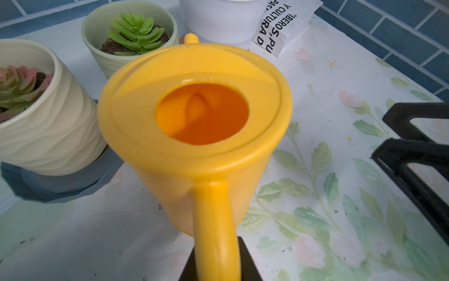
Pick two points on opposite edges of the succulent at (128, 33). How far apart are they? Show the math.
True size ≈ 5.7 cm
Opposite edges: (109, 30), (158, 39)
Size in the image = √((158 − 109)² + (39 − 30)²) = 50 px
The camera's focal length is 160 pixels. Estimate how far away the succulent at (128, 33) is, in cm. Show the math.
Depth = focal length × true size ÷ size in the image = 160 × 5.7 ÷ 50 = 18.2 cm
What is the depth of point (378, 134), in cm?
27.4
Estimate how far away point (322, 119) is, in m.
0.275
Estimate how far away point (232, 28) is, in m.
0.189
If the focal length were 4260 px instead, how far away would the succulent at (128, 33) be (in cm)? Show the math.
Depth = focal length × true size ÷ size in the image = 4260 × 5.7 ÷ 50 = 485.6 cm
